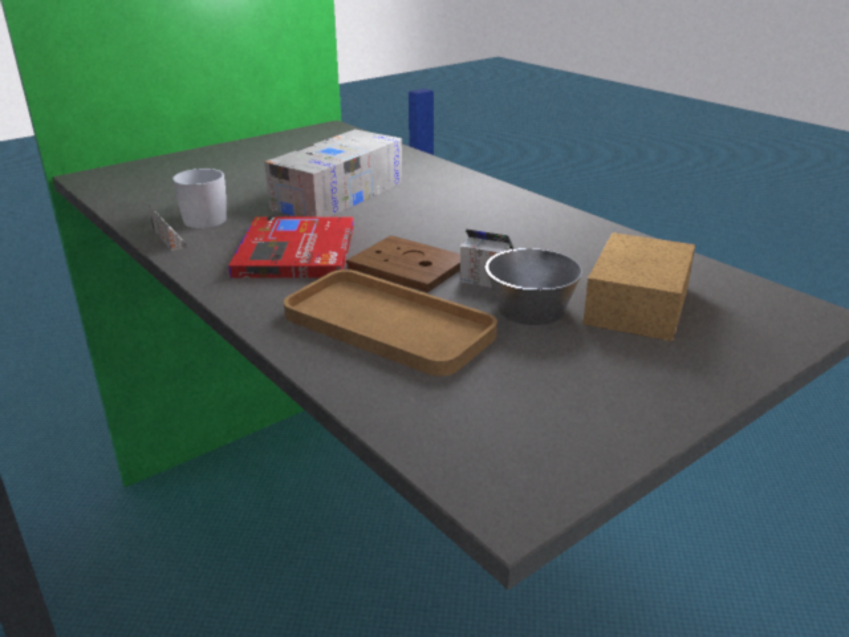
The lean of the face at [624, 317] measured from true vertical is 0 deg.
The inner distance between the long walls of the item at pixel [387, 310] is 128 millimetres.
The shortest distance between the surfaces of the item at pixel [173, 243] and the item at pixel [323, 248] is 95 millimetres.
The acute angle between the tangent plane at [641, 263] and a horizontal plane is 0 deg.
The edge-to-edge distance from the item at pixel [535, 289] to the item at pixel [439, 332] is 28 millimetres.
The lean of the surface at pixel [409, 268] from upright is 90 deg.
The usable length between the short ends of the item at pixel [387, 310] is 268 millimetres.
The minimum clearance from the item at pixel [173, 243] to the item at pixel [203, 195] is 25 millimetres.
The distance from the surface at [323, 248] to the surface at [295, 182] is 201 millimetres.
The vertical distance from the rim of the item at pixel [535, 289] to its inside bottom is 61 millimetres.
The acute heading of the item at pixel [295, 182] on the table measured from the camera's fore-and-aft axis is 35 deg.
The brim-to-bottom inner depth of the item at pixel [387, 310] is 16 millimetres.
